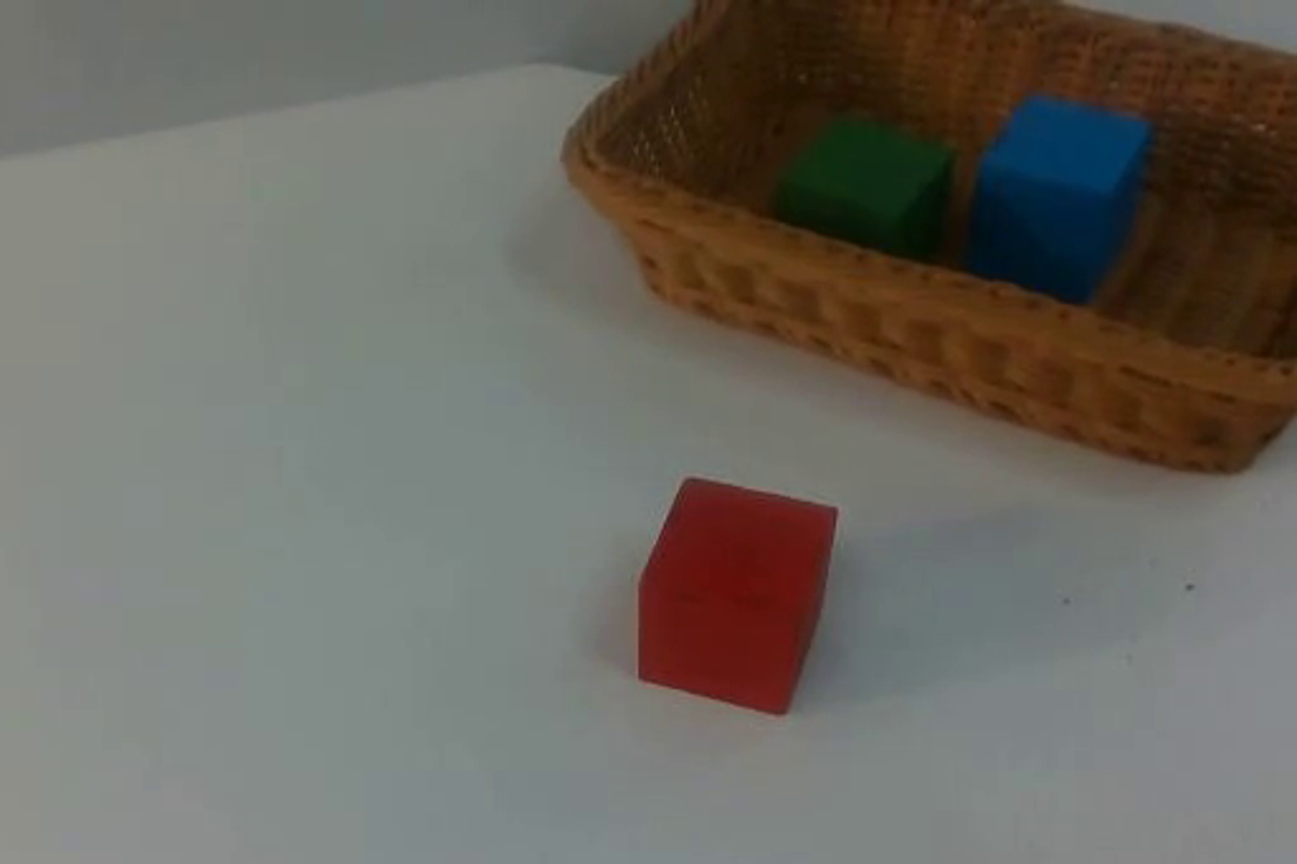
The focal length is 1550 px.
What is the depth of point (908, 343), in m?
0.562
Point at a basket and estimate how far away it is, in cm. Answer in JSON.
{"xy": [1176, 366], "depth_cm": 49.4}
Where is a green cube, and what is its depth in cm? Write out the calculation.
Position in the image: (872, 183)
Endpoints: (795, 162), (946, 206)
Size in pixels = sqrt((946 - 795)^2 + (206 - 162)^2) = 157 px
Actual size ≈ 5.9 cm
Distance = focal length * actual size / size in pixels = 1550 * 5.9 / 157 = 58.2 cm
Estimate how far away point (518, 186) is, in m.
0.691
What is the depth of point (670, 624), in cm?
47.8
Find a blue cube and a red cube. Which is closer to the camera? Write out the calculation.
Blue cube: at (1062, 176), depth ≈ 56.1 cm
Red cube: at (730, 589), depth ≈ 46.3 cm
Depths: 46.3 < 56.1
Closer: red cube
